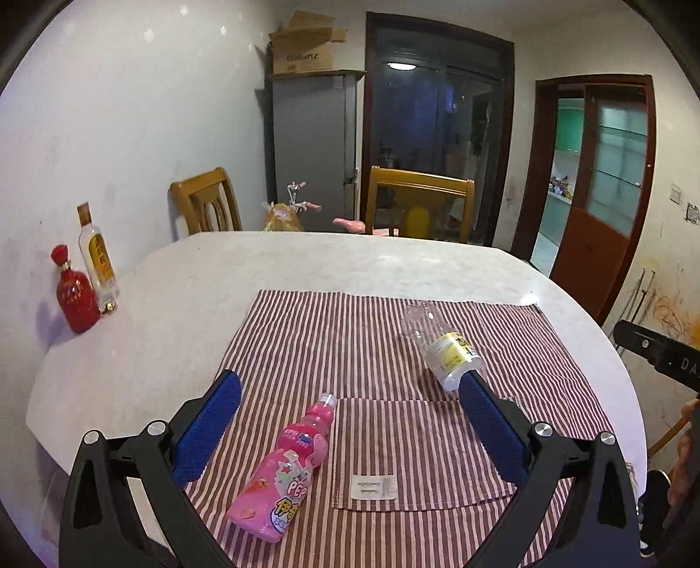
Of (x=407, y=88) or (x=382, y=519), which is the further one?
(x=407, y=88)

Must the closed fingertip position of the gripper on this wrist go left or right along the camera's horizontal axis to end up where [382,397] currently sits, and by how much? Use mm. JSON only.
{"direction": "right", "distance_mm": 42}

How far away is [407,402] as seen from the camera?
312mm

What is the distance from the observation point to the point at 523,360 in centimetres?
37.1

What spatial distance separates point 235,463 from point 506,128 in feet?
10.00

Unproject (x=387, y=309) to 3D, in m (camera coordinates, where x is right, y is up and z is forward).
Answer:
(0.069, -0.027, 0.479)

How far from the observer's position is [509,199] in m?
2.36

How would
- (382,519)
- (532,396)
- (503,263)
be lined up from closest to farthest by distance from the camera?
(382,519) < (532,396) < (503,263)

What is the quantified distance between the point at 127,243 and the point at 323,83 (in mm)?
1517

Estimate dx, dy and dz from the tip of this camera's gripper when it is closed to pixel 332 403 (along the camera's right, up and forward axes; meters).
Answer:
(-0.018, -0.085, 0.151)

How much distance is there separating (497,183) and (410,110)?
3.797ft

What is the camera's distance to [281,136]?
1.57 m

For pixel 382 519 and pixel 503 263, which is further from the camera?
pixel 503 263

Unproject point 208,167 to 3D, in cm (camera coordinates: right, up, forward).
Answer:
(-64.5, 58.6, 101.5)

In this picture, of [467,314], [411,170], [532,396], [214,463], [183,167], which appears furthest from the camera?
[411,170]

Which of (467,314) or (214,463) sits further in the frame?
(467,314)

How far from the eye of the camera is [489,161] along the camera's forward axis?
2.32m

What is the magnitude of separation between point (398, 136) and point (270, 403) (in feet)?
8.72

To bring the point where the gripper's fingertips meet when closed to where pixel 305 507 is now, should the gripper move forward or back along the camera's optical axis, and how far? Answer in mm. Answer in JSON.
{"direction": "forward", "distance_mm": 68}

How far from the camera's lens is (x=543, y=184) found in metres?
2.16

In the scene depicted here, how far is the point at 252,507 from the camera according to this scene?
154 millimetres

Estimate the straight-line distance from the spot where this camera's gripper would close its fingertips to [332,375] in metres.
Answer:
0.23

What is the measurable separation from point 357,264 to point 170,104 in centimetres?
92.0

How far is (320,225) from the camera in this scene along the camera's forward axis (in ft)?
6.22

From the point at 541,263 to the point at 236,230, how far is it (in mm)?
3100

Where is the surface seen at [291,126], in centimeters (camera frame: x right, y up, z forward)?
(-38.8, 113.8, 152.5)

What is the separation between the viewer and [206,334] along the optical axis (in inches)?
15.81
